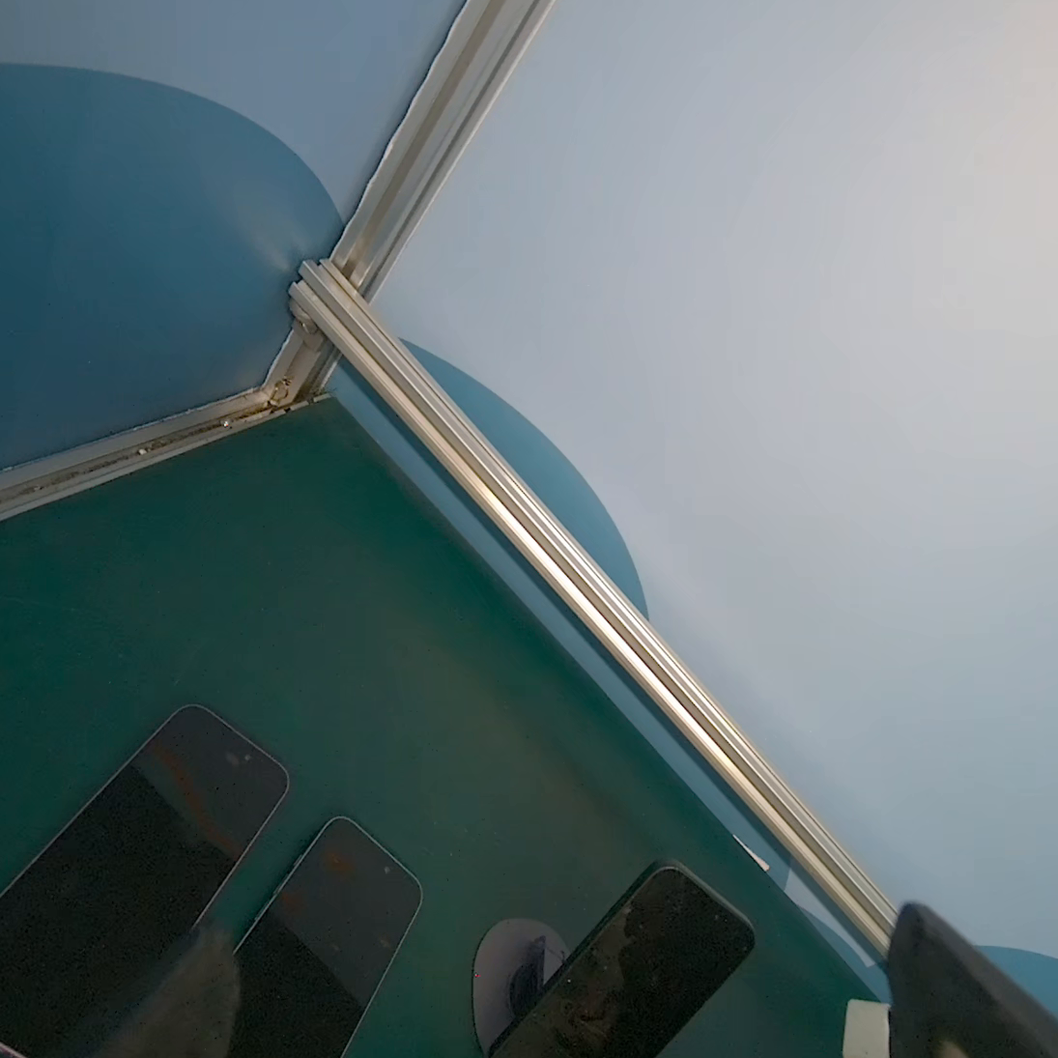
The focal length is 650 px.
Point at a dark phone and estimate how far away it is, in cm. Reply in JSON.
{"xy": [324, 939], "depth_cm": 33.3}
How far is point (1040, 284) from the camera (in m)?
0.392
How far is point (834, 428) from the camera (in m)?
0.461
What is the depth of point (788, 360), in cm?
45.3
